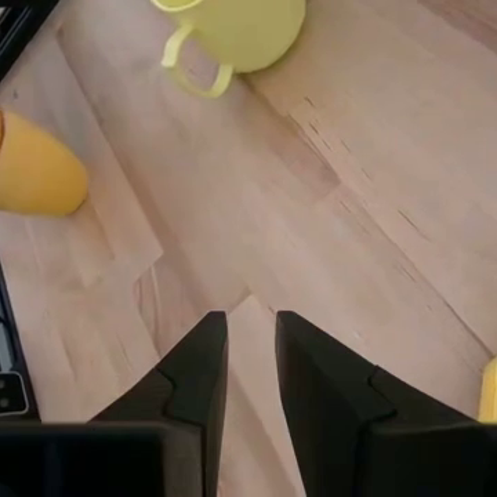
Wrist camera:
A person stands across from the camera looking straight at it. To that person, is the orange cup on the right or left side of the yellow-green mug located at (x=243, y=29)? Return JSON. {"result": "right"}
Turn the picture a quarter turn counterclockwise: would the looped handle be below or above the orange cup? Return JSON. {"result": "above"}
If someone viewed this photo upside down, would the yellow-green mug look higher than the orange cup to them? Return JSON. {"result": "no"}
